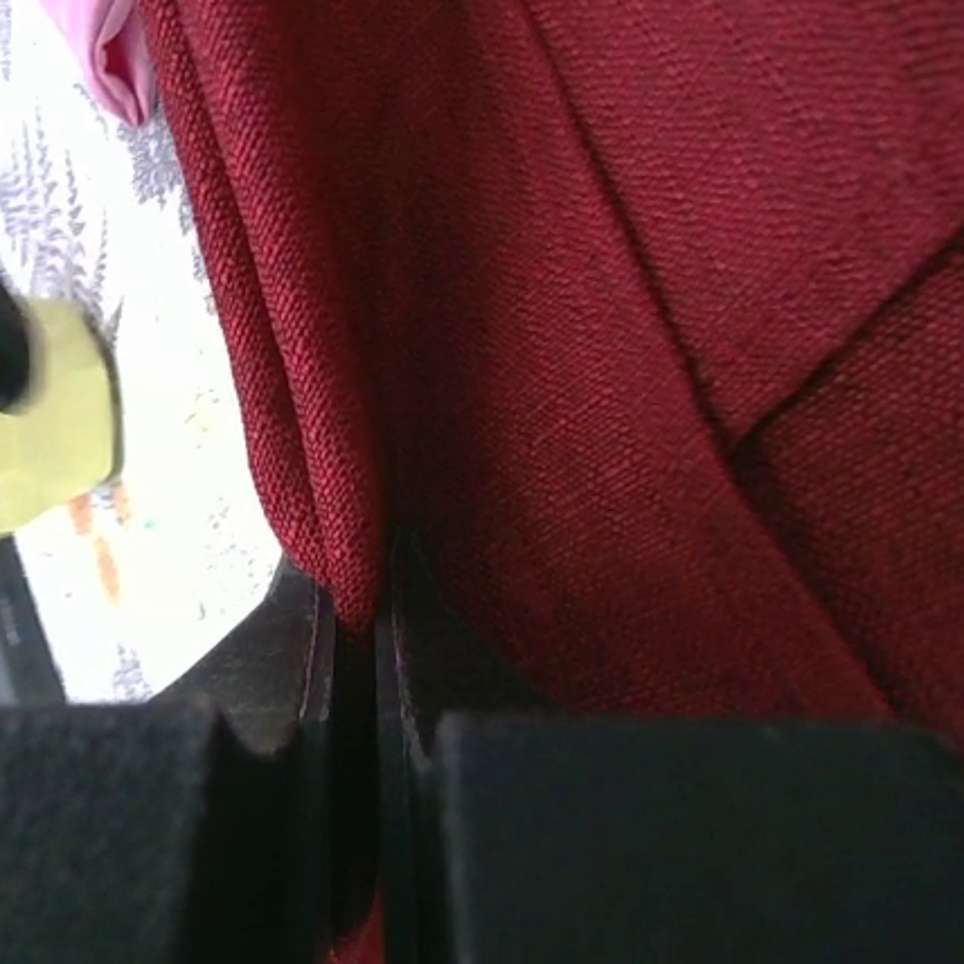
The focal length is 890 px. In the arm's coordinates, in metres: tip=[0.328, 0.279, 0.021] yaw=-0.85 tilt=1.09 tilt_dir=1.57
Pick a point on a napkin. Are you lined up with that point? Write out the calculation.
Napkin: at (665, 221)
Spot straight below the gripper: (364, 547)
Error right in the image ~ 0.052 m
Error up in the image ~ 0.053 m
Image right, in the arm's axes = (cos(yaw), sin(yaw)) = (cos(-0.85), sin(-0.85)) = (0.660, -0.751)
Image up, in the arm's axes = (-sin(yaw), cos(yaw)) = (0.751, 0.660)
Move = error right * image right + error up * image up = 0.052 * (0.660, -0.751) + 0.053 * (0.751, 0.660) = (0.074, -0.004) m
Target = tip + move = (0.328, 0.279) + (0.074, -0.004) = (0.402, 0.275) m
Length of the move = sqrt(0.074**2 + (-0.004)**2) = 0.074 m
Lined up (within 0.02 m)? 0.074 >= 0.02, so no
